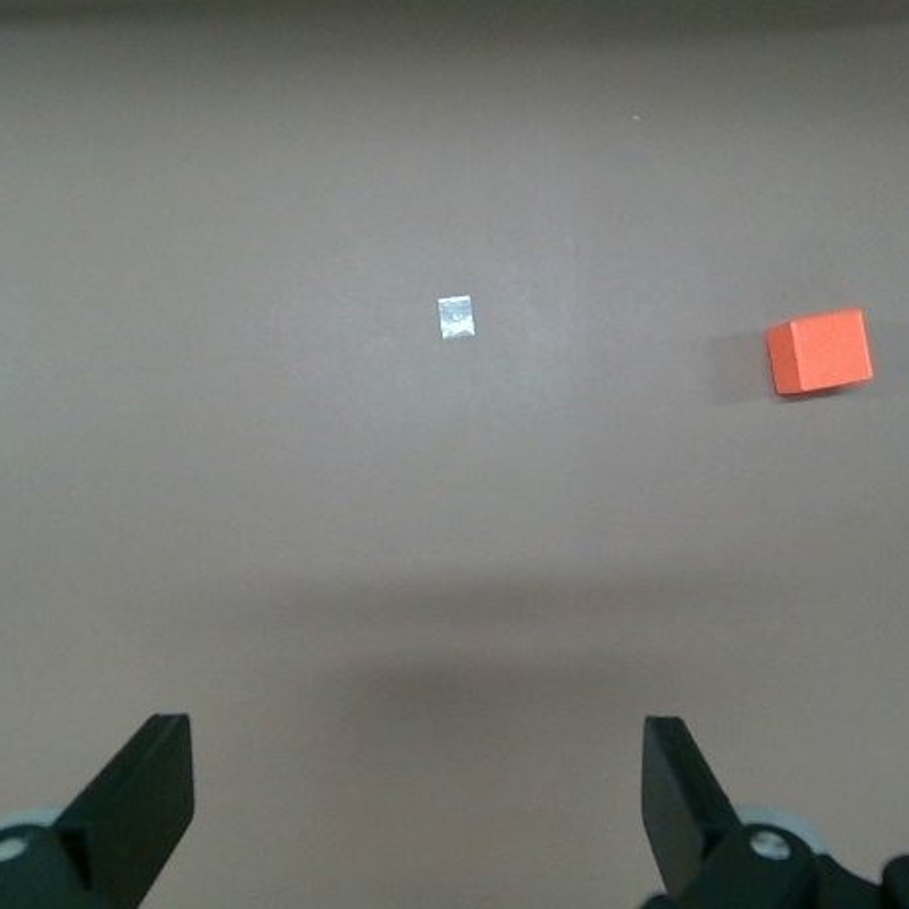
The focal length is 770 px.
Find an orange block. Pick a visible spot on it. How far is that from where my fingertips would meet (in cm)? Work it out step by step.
Where the fingertips would meet: pixel (420, 733), depth ≈ 16.4 cm
Orange block: pixel (821, 350), depth ≈ 52.0 cm
Ahead = object depth − fingertip depth = 52.0 − 16.4 = 35.6 cm
Right of the fingertips ≈ 25.1 cm
Down from the fingertips ≈ -12.5 cm
Distance = √(ahead² + right² + down²) = √(35.6² + 25.1² + (-12.5)²) = 45.3 cm
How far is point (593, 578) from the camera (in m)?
0.569
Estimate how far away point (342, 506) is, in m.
0.571
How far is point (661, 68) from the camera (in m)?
0.553
